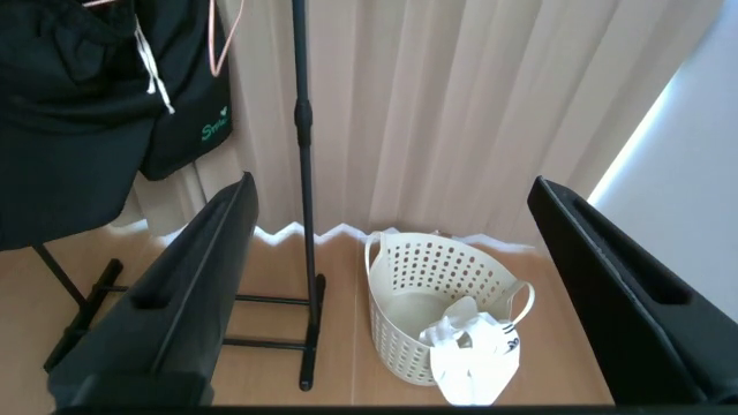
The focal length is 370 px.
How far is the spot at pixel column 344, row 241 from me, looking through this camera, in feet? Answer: Approximately 5.2 feet.
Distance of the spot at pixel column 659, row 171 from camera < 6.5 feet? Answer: Yes.
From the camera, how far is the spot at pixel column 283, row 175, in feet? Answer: Approximately 4.5 feet.
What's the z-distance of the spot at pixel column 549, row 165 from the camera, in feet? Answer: Approximately 4.3 feet.
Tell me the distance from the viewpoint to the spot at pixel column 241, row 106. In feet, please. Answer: Approximately 3.8 feet.
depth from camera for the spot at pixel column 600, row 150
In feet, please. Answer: Approximately 4.1 feet.
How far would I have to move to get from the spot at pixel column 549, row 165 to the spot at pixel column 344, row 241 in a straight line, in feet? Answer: Approximately 2.8 feet.
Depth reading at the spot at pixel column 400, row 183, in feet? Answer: Approximately 4.7 feet.
